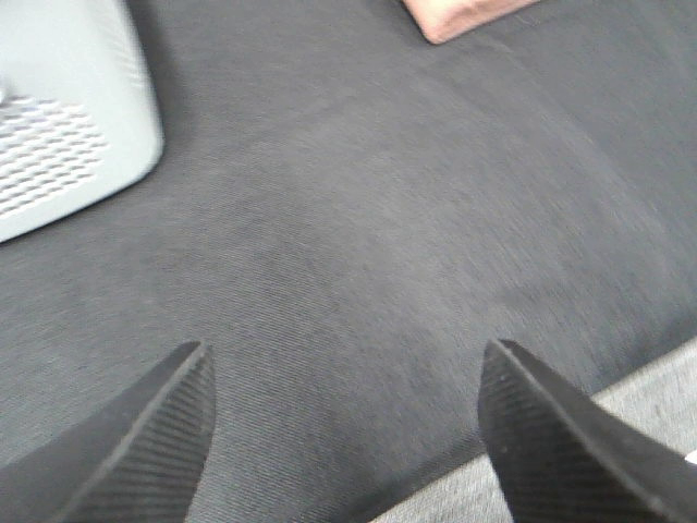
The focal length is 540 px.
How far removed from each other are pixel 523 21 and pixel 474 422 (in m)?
0.36

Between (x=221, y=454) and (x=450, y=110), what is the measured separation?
0.31 m

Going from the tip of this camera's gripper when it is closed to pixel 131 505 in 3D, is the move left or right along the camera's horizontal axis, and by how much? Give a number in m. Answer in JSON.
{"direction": "left", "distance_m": 0.031}

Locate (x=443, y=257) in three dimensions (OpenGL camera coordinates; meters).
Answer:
(0.068, -0.014, -0.378)

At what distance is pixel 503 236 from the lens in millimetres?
384

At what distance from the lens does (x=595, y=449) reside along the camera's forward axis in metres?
0.08

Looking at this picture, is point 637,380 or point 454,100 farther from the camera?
point 454,100

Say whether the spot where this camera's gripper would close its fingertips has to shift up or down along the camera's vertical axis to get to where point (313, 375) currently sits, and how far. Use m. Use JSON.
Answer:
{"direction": "down", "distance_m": 0.055}

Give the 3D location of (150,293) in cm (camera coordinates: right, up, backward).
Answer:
(-13.5, -3.9, -37.4)

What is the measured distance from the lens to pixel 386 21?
1.627ft

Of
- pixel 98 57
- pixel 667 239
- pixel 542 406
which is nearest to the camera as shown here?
pixel 542 406

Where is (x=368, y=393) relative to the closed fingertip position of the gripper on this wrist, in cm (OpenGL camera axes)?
(1.4, -6.5, -21.3)

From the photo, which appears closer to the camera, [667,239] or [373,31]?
[667,239]

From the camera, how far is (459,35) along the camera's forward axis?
48.3 centimetres

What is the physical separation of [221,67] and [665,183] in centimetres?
37.1

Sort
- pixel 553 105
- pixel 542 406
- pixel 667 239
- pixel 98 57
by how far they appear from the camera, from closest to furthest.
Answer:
1. pixel 542 406
2. pixel 98 57
3. pixel 667 239
4. pixel 553 105

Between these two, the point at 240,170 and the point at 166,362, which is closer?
the point at 166,362

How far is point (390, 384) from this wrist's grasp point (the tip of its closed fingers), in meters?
0.23

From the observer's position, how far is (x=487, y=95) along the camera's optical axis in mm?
449

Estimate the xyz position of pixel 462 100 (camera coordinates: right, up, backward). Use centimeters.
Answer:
(9.6, 11.4, -44.7)

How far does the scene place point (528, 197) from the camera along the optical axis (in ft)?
1.31

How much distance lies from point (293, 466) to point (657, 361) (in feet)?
0.76

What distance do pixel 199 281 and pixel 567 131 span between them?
30.4cm

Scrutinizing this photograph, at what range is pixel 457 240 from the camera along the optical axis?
38.4 cm

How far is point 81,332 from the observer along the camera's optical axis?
14.24 inches

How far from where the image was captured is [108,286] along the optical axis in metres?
0.38

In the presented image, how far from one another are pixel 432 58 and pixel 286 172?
0.17 meters
